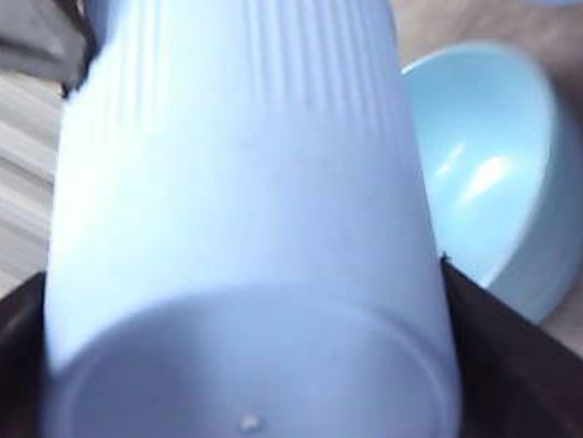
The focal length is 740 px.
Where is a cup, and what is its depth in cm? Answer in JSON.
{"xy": [244, 269], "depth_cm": 8.9}
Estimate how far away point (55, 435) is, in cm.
9.6
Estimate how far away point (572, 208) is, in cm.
22.9
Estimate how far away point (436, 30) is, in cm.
40.8
